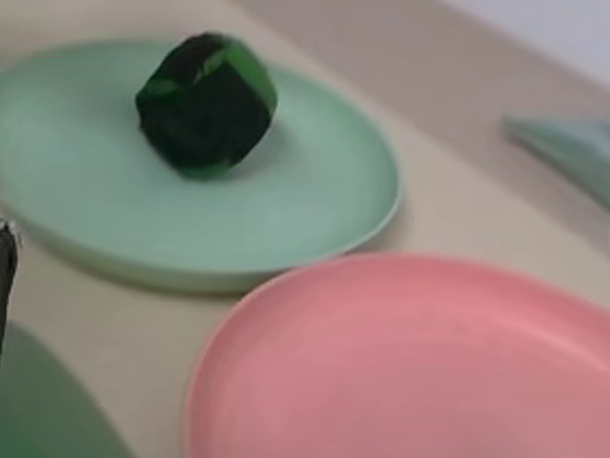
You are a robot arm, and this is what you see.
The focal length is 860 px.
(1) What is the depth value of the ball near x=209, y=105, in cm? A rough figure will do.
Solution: Close to 37 cm.
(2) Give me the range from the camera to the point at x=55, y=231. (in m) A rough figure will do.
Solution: Looks like 0.32 m.
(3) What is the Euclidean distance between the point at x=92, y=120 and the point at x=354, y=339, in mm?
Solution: Approximately 182 mm.
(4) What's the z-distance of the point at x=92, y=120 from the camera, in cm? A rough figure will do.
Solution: Roughly 41 cm from the viewpoint.
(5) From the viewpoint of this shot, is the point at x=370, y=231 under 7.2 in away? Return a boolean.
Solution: false
